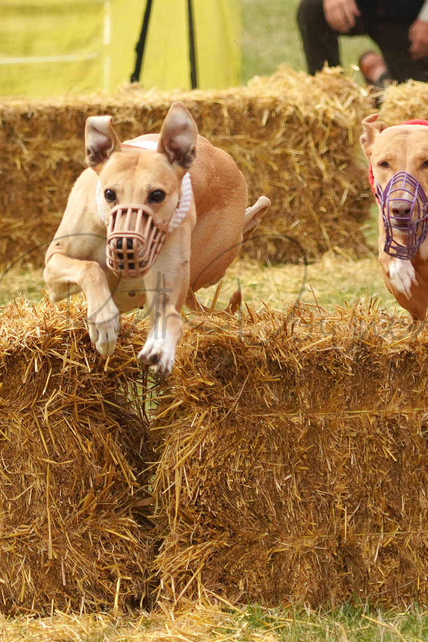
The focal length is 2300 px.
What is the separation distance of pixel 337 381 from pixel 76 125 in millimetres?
6318

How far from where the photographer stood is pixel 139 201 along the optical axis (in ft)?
19.2

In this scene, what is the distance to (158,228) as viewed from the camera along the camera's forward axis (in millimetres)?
5914

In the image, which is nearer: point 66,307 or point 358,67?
point 66,307

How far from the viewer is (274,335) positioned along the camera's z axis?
637 centimetres

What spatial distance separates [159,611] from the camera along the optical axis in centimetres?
653

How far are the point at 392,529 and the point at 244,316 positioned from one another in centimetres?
75

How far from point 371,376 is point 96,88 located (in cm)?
842

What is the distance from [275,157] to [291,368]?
6.49m

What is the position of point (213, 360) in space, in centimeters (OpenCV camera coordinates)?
(0, 11, 639)

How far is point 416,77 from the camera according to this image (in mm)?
15542

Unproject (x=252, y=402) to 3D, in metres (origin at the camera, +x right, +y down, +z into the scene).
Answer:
(0.11, 0.23, 6.45)

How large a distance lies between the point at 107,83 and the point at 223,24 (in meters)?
3.55

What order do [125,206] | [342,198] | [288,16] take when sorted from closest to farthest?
[125,206] → [342,198] → [288,16]

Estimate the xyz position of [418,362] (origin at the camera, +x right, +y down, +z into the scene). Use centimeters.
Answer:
(57, 11, 637)

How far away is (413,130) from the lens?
6364 millimetres

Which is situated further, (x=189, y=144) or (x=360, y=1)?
(x=360, y=1)

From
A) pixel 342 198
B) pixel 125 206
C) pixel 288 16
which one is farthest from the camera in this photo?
pixel 288 16

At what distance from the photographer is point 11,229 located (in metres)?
12.8

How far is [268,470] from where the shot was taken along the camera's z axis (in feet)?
21.3

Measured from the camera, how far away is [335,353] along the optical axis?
6356 mm

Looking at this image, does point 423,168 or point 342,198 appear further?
point 342,198

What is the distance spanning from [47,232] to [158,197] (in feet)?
23.2
